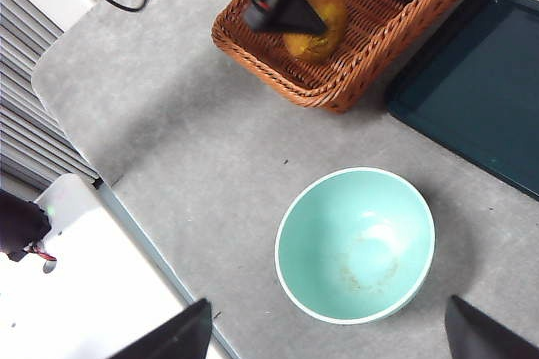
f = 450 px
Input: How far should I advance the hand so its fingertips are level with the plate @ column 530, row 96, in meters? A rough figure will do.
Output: Approximately 0.28 m.
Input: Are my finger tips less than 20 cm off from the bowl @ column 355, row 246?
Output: No.
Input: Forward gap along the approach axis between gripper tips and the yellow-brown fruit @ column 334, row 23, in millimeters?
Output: Estimated 357 mm.
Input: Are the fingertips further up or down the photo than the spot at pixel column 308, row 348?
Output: The fingertips are further up in the photo.
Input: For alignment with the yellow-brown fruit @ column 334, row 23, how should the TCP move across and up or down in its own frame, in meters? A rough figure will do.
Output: The gripper should go 0.01 m to the right and 0.08 m up.
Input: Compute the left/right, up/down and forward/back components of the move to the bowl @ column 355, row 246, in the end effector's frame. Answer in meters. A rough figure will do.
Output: Using the gripper's own axes, the move from the fingertips to the bowl @ column 355, row 246 is 0.02 m to the right, 0.10 m down and 0.24 m forward.
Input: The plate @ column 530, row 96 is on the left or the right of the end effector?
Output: Right, judging by the image.
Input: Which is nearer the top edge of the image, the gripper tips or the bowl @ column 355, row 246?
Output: The bowl @ column 355, row 246 is nearer the top of the image than the gripper tips.
